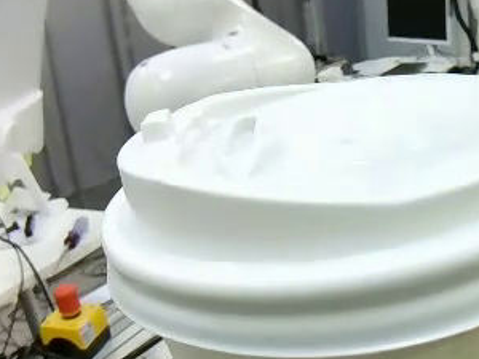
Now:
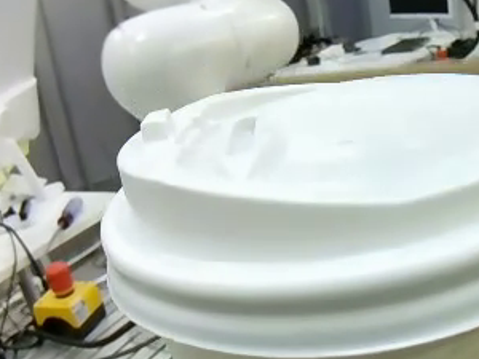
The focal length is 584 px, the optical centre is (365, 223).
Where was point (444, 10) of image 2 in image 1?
[442, 36]
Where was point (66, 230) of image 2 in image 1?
[73, 250]
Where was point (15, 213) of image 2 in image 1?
[19, 228]
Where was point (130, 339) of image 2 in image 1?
out of view
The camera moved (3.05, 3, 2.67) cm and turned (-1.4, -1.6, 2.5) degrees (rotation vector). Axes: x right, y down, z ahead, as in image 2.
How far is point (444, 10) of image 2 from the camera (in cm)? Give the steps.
In image 1: (442, 36)
Lens distortion: too large to triangulate
Depth ~ 266.6 cm
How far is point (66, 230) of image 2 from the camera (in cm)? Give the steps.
In image 1: (73, 250)
Lens distortion: too large to triangulate
Depth ~ 84.3 cm
